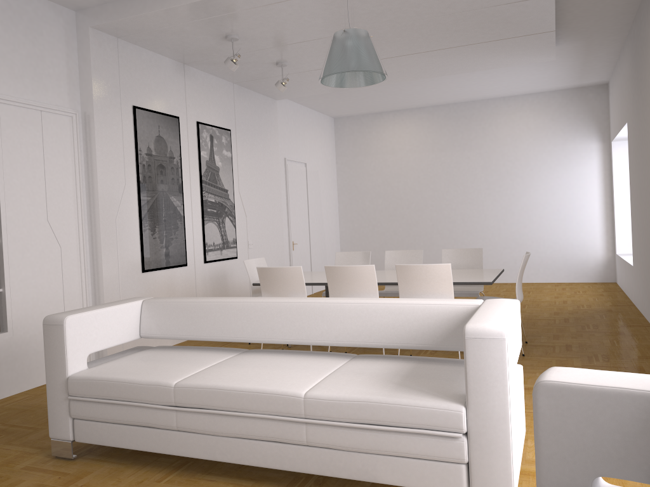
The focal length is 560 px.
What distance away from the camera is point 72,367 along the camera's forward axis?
3.27 metres

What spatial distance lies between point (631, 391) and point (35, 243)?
4861 mm

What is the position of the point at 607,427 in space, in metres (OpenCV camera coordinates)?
(0.76, 0.53, 1.52)

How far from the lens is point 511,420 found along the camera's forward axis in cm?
232

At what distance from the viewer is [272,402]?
272 centimetres

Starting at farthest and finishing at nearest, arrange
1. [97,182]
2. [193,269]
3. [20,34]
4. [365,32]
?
[193,269], [97,182], [20,34], [365,32]

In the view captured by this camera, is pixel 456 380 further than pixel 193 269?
No

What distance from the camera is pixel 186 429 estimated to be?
115 inches

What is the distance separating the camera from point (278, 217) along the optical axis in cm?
899

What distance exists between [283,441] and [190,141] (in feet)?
16.0

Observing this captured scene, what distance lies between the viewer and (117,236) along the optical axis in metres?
5.68

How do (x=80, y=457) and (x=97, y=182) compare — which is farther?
(x=97, y=182)

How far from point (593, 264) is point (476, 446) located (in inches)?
345

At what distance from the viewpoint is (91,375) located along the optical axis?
125 inches

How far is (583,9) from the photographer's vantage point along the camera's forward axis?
6138 millimetres

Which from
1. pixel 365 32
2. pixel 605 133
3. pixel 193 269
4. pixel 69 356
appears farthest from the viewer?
pixel 605 133

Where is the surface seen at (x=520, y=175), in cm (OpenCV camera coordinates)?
(364, -104, 1049)

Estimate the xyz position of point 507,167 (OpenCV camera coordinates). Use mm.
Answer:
(3428, -1215, 10572)

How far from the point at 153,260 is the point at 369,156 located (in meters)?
6.40

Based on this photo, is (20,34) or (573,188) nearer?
(20,34)

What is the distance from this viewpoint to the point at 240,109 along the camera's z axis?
801cm

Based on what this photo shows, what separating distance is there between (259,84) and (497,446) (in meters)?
6.62

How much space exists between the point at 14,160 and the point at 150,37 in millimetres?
1929
